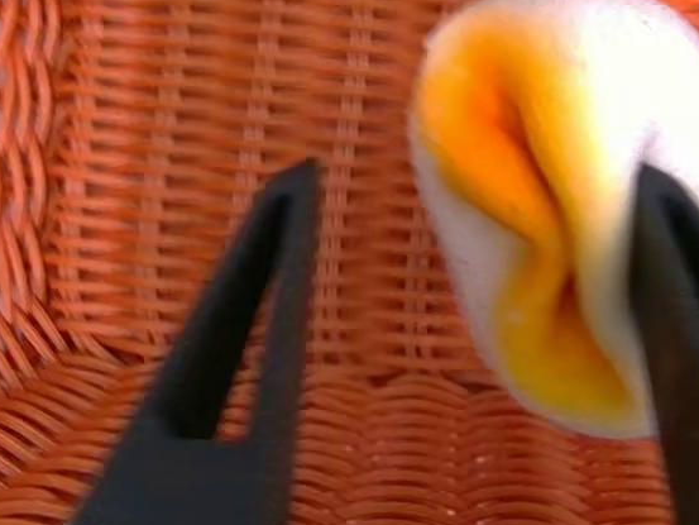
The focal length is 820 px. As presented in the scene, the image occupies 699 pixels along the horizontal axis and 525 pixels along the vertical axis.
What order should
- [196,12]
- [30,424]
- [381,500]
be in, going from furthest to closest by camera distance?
[196,12], [30,424], [381,500]

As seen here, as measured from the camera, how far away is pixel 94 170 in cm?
22.8

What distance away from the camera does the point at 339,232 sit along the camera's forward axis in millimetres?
217

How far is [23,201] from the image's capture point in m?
0.223

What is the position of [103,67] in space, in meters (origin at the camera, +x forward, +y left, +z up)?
(0.228, 0.068, 0.054)

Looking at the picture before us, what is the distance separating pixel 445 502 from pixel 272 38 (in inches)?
4.97

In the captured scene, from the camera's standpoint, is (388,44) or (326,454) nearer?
(326,454)

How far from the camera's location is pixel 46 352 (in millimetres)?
222

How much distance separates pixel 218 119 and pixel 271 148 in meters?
0.017

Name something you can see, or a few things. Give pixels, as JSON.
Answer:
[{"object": "food", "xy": [578, 192]}]

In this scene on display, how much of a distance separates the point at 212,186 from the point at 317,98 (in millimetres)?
37

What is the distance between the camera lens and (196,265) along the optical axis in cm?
22.3

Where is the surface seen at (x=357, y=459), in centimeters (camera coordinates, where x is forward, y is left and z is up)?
(18.9, -0.2, -4.5)

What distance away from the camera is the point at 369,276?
21.6cm

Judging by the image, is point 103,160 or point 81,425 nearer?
point 81,425

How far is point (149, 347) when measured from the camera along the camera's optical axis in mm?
225

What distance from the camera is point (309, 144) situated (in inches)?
8.58

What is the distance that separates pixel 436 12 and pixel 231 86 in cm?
5.8
